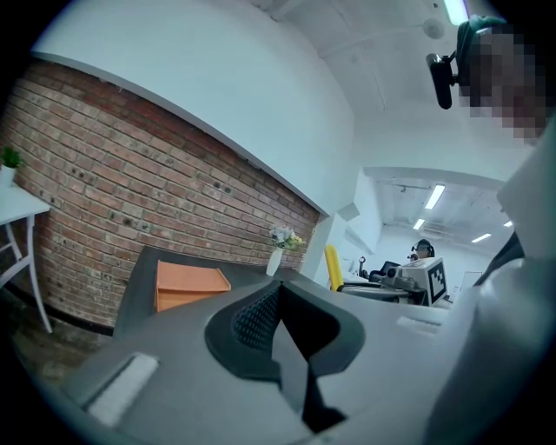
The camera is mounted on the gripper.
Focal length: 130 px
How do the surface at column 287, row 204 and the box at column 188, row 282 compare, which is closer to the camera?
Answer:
box at column 188, row 282
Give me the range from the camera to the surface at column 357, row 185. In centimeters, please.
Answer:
126.9
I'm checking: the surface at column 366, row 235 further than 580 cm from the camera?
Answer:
No.
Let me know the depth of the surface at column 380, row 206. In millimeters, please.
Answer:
3666
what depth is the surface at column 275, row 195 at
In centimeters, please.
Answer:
100.1
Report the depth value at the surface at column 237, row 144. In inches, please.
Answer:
24.1
